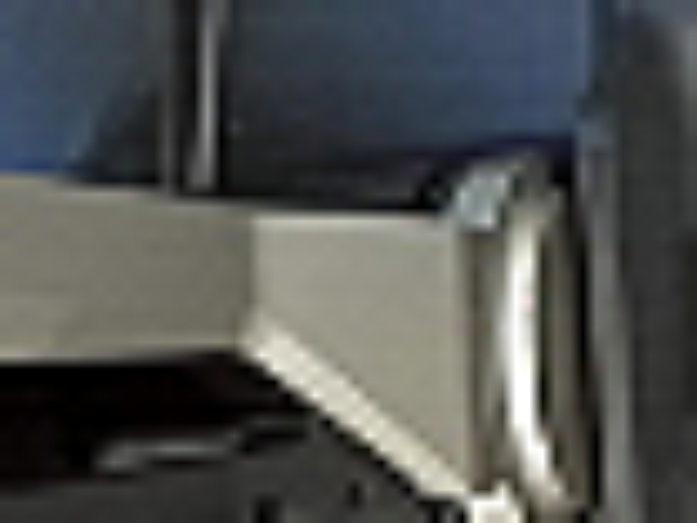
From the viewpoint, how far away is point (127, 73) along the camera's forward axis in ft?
1.66

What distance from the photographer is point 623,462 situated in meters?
0.35

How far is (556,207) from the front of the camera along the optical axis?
13.86 inches

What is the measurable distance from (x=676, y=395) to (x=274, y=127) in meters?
0.20

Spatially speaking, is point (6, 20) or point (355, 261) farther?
point (6, 20)

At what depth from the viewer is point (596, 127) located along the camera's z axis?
363 millimetres

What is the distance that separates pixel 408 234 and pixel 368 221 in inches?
0.55

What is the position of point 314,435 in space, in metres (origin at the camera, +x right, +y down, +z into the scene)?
(-0.007, 0.041, 0.286)

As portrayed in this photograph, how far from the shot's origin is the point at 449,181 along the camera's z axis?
38.4cm

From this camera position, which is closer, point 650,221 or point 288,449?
point 288,449

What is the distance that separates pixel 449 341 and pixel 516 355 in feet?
0.08

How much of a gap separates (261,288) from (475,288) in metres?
0.08

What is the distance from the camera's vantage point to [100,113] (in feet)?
1.68

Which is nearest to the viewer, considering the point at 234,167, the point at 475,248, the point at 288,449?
the point at 288,449

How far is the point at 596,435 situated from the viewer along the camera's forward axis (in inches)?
13.86

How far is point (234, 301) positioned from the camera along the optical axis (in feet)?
0.86

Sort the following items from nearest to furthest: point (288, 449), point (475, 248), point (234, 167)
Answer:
point (288, 449)
point (475, 248)
point (234, 167)

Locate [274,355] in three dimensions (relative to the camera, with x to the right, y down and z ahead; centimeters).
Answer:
(-1.5, 2.1, 27.3)

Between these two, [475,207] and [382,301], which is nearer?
[382,301]

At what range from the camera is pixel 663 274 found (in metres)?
0.36

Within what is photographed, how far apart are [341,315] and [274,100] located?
0.22m

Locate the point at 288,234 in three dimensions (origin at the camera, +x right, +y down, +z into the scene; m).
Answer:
(-0.012, -0.006, 0.279)

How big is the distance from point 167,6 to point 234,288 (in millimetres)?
262
